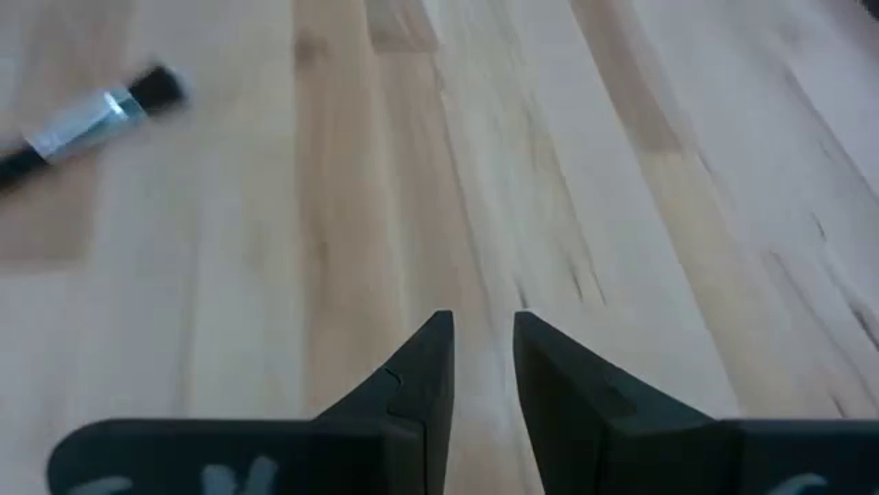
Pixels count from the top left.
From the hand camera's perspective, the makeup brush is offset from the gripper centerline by 4.5 centimetres up.
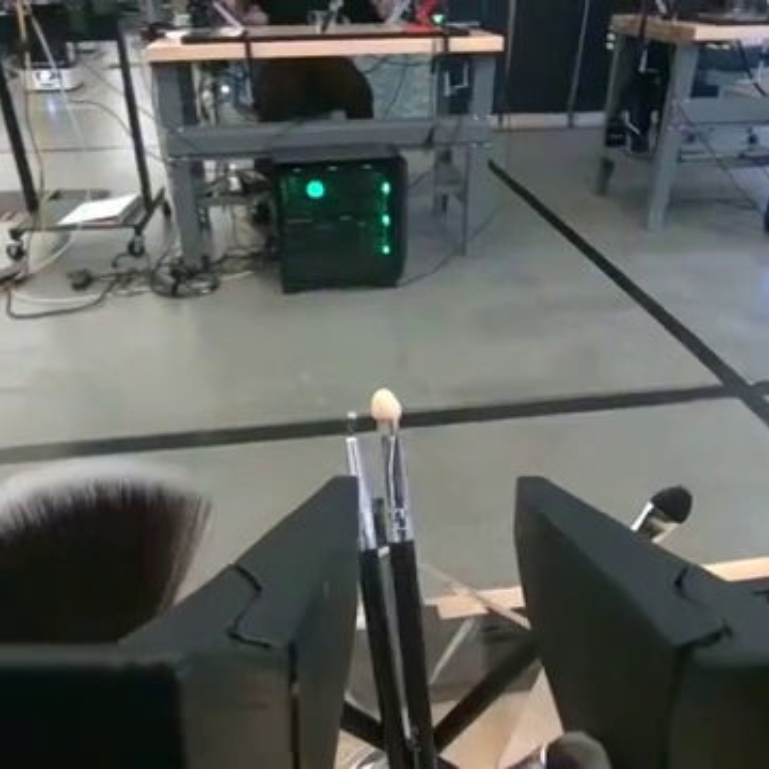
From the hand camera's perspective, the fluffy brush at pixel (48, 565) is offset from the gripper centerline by 1.4 centimetres down.
